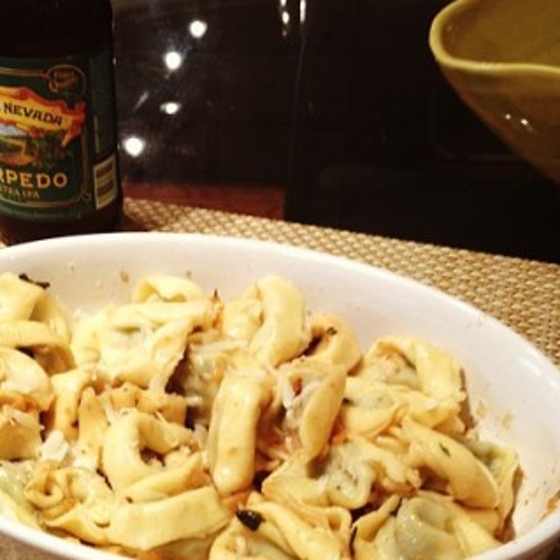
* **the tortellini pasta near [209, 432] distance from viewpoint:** 56.8 cm
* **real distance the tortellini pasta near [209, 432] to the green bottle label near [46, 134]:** 15.8 cm
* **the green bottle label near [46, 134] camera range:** 65.9 cm
